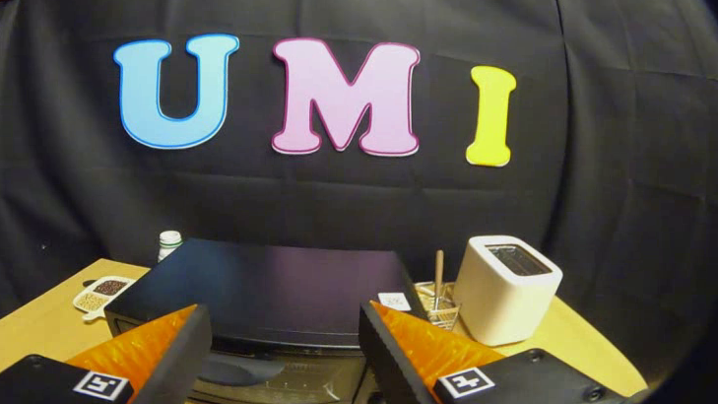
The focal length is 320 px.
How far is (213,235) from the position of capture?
778mm

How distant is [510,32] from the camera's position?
32.18 inches

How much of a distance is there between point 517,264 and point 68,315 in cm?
85.3

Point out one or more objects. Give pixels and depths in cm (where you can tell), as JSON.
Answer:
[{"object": "toaster oven", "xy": [266, 294], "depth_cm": 34.5}, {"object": "small bottle", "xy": [169, 242]}, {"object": "white toaster", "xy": [507, 288], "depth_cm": 46.6}, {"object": "small basket", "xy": [446, 303]}]

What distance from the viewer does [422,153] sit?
2.763 ft

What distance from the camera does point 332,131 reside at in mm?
776

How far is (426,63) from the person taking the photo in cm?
78.5

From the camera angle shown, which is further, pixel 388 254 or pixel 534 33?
pixel 534 33

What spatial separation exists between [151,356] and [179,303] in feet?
0.814

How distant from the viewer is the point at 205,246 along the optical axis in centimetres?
44.8

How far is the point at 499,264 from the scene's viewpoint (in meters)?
0.519

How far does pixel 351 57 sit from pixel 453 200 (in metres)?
0.522

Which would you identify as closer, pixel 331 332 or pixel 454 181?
pixel 331 332

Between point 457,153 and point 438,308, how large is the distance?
494 mm

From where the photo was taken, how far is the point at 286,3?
664 mm

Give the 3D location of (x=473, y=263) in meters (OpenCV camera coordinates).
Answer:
(0.227, 0.138, 0.594)

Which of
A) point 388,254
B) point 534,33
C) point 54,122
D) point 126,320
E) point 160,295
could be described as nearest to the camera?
point 126,320

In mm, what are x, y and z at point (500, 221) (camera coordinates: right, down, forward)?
(457, 77, 962)
